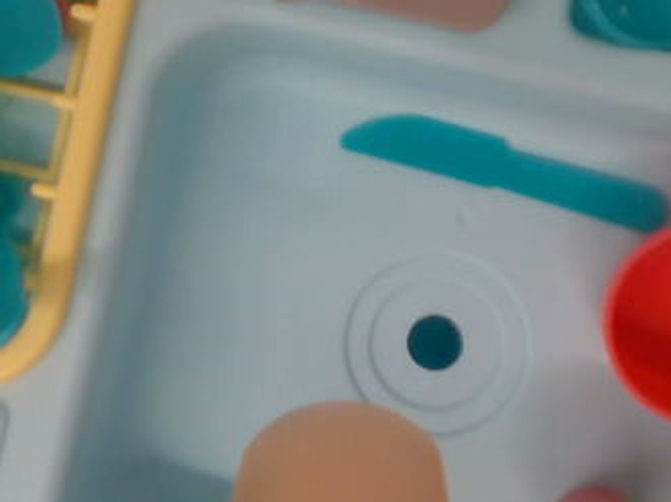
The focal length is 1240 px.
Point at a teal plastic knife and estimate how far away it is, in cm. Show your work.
Location: (444, 149)
Opposite edges: (361, 125), (668, 211)
Apparent size = sqrt((668 - 361)**2 + (211 - 125)**2) = 319 px
Physical size ~ 10.2 cm
Depth = focal length * physical size / apparent size = 1240 * 10.2 / 319 = 39.6 cm
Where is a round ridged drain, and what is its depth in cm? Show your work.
Location: (436, 326)
Opposite edges: (358, 298), (520, 379)
Apparent size = sqrt((520 - 358)**2 + (379 - 298)**2) = 181 px
Physical size ~ 5.8 cm
Depth = focal length * physical size / apparent size = 1240 * 5.8 / 181 = 39.7 cm
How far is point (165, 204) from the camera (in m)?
0.389
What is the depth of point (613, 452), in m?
0.402
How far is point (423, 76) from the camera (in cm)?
36.8
